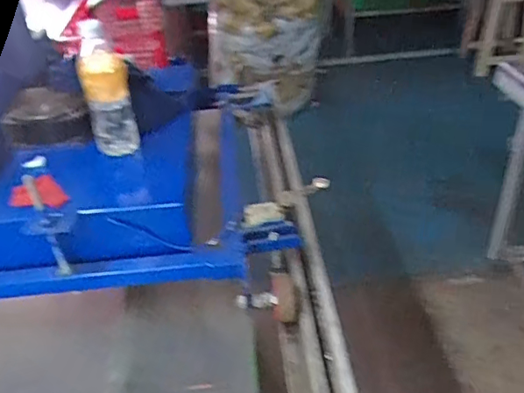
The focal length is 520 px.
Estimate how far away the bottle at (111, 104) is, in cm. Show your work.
Edge pixels: (97, 51), (123, 155)
True span ≈ 16.8 cm
Span in the image = √((123 - 97)² + (155 - 51)²) = 107 px
Distance from the camera = focal length × true span / span in the image = 520 × 16.8 / 107 = 81.6 cm
